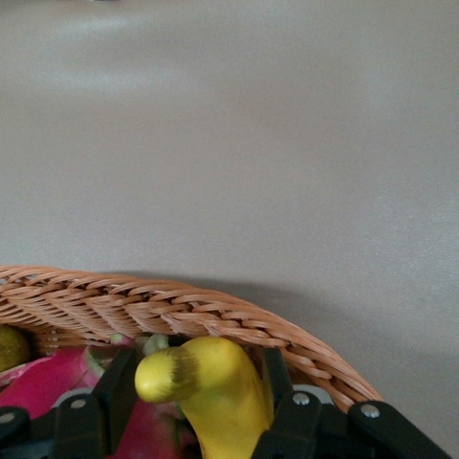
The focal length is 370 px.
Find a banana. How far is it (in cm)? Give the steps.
Location: (208, 375)
Edges: (187, 417), (247, 355)
Size in the image = √((247 - 187)² + (417 - 355)²) = 86 px
Actual size ≈ 3.5 cm
Depth = focal length × actual size / size in the image = 370 × 3.5 / 86 = 15.1 cm
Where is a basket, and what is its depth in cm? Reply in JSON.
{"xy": [64, 308], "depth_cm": 20.4}
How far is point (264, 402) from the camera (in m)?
0.155
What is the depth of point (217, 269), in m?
0.244
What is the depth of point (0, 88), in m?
0.310
